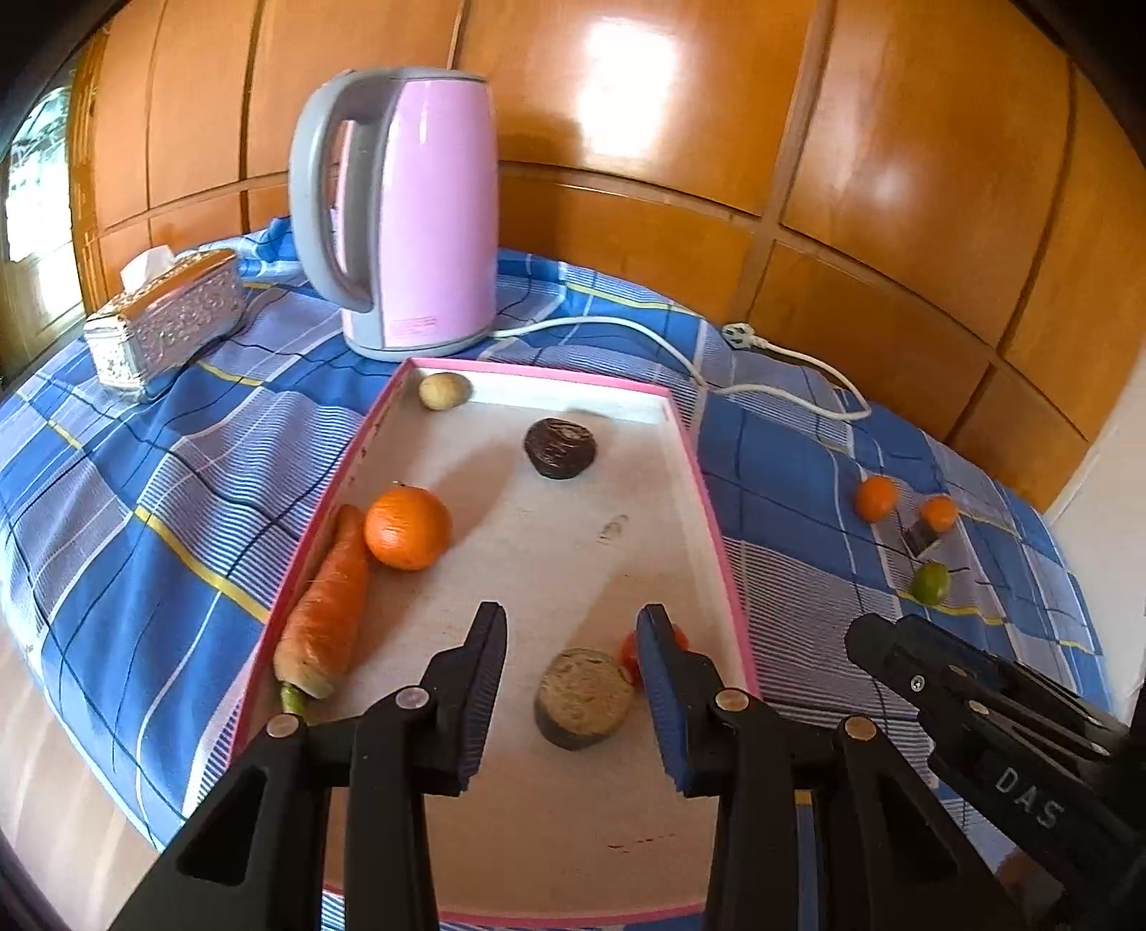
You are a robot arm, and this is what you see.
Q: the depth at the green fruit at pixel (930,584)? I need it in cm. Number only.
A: 24
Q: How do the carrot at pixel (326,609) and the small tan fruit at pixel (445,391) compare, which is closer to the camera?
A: carrot
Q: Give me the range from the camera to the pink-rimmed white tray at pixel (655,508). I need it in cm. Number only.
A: 25
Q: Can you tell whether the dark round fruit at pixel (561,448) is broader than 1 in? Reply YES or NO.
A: YES
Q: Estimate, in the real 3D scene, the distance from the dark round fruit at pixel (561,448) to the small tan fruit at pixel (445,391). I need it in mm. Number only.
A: 94
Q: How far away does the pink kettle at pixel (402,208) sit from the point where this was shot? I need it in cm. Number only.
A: 24
